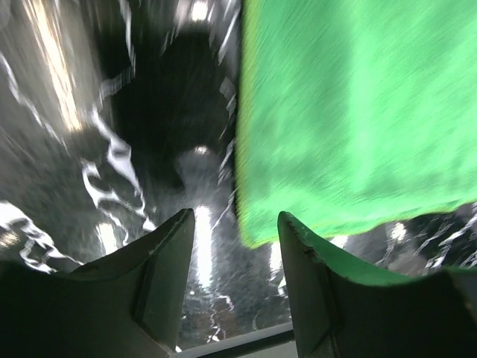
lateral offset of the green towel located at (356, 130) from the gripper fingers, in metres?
0.065m right
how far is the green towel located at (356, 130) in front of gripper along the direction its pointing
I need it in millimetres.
Roughly 42mm
